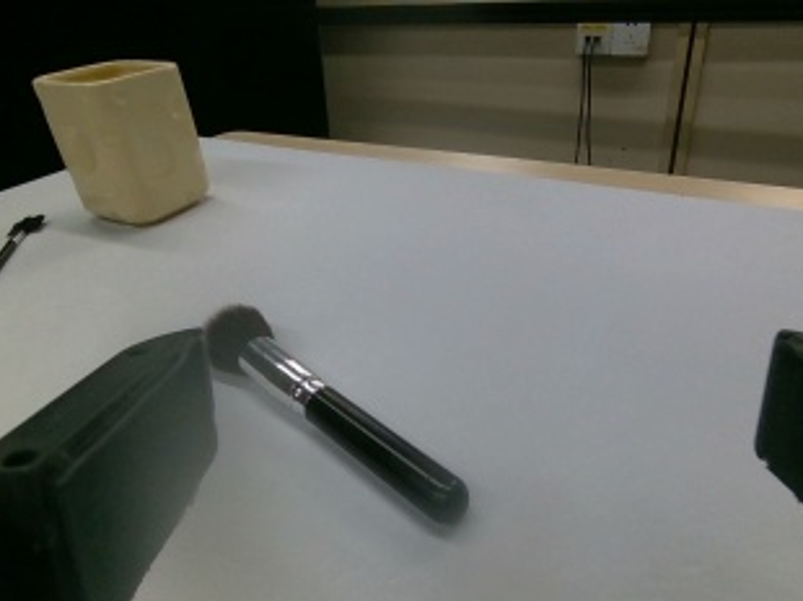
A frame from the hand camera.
> Given the round-headed makeup brush and the cream square cup, return the one closer to the camera.
The round-headed makeup brush.
> Does the cream square cup surpass 0.2 m in width? Answer yes or no.
No.
> What distance is there between the cream square cup located at (117, 110) and the round-headed makeup brush located at (247, 353)? Round it.
Approx. 0.25 m.
